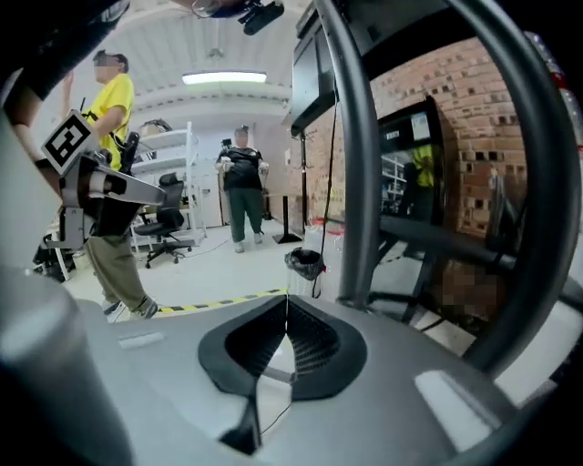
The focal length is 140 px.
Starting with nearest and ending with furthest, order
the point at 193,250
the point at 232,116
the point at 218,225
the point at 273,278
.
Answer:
the point at 273,278
the point at 193,250
the point at 232,116
the point at 218,225

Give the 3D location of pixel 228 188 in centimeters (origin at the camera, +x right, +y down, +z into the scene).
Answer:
(-81.3, -52.8, 164.0)

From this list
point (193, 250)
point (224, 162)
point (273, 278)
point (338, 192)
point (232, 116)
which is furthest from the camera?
point (232, 116)

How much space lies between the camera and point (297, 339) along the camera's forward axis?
0.285 ft

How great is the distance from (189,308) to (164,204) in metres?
1.589

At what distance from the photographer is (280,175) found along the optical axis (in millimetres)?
2994

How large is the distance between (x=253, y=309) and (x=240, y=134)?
2.001 m

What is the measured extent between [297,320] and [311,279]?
2.375ft

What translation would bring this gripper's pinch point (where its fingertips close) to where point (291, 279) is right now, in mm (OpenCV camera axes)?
(5, 275, 760)

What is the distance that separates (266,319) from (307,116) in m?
0.599

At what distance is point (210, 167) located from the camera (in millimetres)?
3023

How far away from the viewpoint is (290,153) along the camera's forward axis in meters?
2.414

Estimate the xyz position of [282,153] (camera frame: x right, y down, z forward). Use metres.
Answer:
(-0.182, -1.638, 2.716)

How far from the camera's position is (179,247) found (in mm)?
1773

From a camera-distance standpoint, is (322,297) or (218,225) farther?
(218,225)

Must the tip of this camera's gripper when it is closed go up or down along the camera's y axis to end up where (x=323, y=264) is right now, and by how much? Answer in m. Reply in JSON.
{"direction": "down", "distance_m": 0.169}

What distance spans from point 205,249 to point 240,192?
39.70 inches

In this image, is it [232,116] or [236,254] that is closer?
[236,254]

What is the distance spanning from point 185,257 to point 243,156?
4.999ft

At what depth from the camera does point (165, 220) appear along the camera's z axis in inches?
57.37

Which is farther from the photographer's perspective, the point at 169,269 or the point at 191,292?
the point at 169,269

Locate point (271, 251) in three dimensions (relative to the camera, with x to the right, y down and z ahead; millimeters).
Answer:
(-255, 288, 1777)

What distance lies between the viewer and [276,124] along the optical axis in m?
2.708

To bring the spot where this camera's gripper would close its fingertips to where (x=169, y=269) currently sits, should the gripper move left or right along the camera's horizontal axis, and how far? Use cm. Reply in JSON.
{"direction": "left", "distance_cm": 133.1}

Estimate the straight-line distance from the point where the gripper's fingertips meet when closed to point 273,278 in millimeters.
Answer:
1136

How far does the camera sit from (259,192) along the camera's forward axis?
1.807m

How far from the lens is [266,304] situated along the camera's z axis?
0.087 metres
